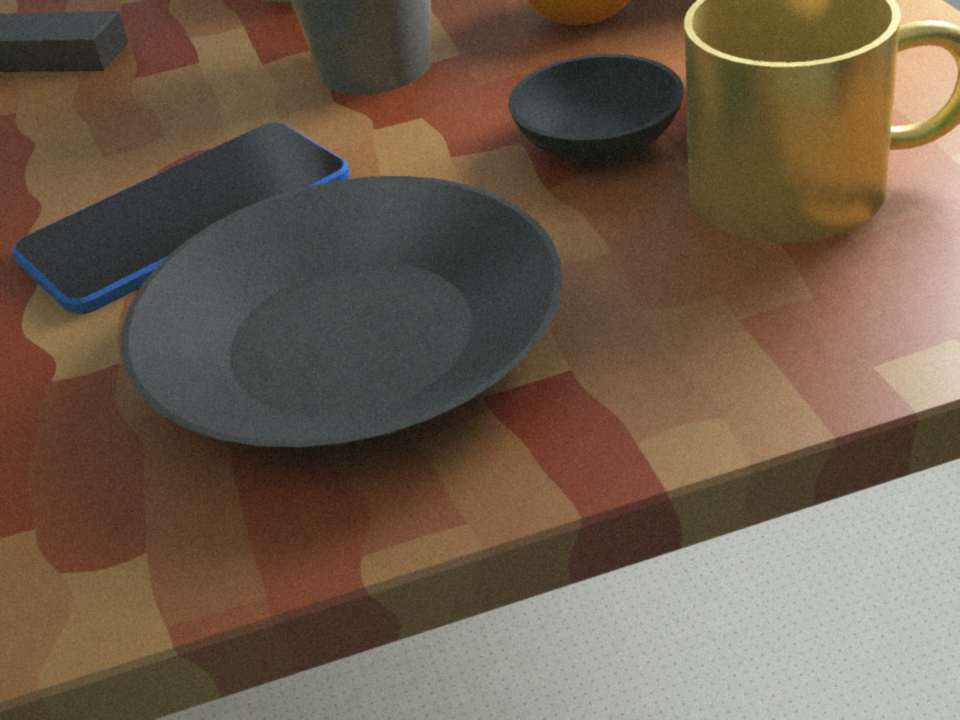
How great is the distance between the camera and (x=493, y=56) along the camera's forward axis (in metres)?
0.714

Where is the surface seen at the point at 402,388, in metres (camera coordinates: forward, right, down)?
(0.502, -0.029, 0.011)

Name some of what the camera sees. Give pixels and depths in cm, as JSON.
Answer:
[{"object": "bowl", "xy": [596, 106], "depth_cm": 64.7}, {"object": "mug", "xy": [799, 117], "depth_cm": 51.3}]

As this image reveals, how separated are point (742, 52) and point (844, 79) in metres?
0.084

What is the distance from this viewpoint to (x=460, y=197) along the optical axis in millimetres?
568

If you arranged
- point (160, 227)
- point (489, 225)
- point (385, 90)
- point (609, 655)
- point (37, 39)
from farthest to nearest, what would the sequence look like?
point (609, 655) > point (37, 39) > point (385, 90) > point (160, 227) > point (489, 225)

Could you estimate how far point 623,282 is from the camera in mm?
543

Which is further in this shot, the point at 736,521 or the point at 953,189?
the point at 953,189

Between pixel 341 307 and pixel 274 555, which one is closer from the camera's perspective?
pixel 274 555

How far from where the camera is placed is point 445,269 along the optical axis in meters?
0.556

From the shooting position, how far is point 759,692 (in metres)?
1.208

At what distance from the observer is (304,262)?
0.571 m

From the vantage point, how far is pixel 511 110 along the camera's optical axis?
0.615 m

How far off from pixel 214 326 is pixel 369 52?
0.674 ft

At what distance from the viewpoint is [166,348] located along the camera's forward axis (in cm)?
52.0

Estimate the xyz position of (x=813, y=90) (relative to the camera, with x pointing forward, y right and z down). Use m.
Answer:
(0.506, 0.127, -0.102)

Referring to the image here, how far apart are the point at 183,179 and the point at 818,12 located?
0.300 metres

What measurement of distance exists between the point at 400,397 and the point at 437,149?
0.187 m
